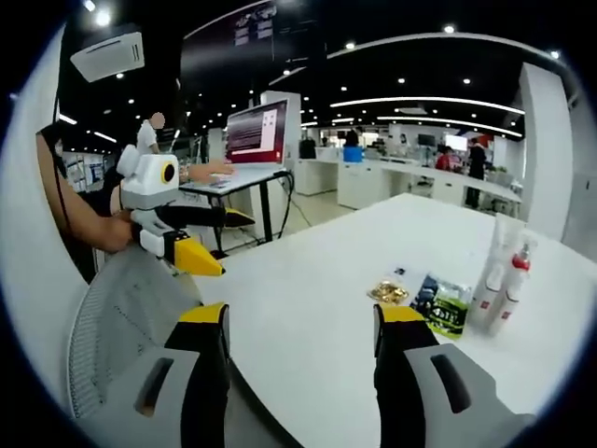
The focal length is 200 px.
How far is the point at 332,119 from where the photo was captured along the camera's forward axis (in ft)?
17.227

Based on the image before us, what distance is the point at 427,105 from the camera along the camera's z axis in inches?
162.38

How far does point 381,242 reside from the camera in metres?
0.537

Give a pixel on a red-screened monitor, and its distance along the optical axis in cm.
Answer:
(254, 133), 65.6 cm

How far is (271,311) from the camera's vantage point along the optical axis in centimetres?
31.4

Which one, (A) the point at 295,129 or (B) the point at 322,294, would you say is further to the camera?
(A) the point at 295,129

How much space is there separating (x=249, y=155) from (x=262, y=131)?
4.10 inches

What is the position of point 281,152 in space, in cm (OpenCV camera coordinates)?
(-6.0, -21.2, 59.2)

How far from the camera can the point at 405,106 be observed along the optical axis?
4671mm

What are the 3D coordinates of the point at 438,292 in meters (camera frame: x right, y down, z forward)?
(0.279, 0.146, 0.307)

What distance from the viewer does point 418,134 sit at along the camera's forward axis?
4812 mm

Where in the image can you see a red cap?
(521, 262)

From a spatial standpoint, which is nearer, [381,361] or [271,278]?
[381,361]

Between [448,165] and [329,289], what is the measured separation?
4587 millimetres

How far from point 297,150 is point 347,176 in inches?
68.57

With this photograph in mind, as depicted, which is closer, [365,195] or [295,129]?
[365,195]

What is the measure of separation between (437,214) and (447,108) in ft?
19.479

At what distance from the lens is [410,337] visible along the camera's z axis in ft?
0.218

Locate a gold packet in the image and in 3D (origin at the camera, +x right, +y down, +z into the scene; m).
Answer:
(387, 292), at (0.169, 0.140, 0.339)

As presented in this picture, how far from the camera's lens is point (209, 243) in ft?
6.059
